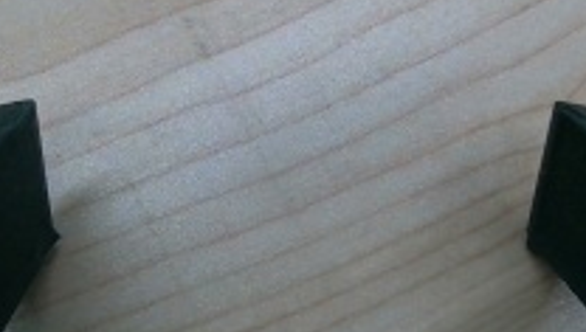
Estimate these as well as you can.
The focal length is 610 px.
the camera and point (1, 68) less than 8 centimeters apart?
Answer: No
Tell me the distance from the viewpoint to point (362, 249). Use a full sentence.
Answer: Relative to the camera, point (362, 249) sits at a depth of 10.1 centimeters.
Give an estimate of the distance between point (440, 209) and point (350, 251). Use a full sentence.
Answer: The distance from point (440, 209) to point (350, 251) is 1.7 centimeters.
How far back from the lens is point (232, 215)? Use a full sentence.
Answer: From where the picture was taken, point (232, 215) is about 10.1 centimeters away.
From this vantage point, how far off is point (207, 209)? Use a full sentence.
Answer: Point (207, 209) sits 10.1 centimeters from the camera.
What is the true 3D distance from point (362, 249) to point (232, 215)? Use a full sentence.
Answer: The distance from point (362, 249) to point (232, 215) is 2.2 centimeters.
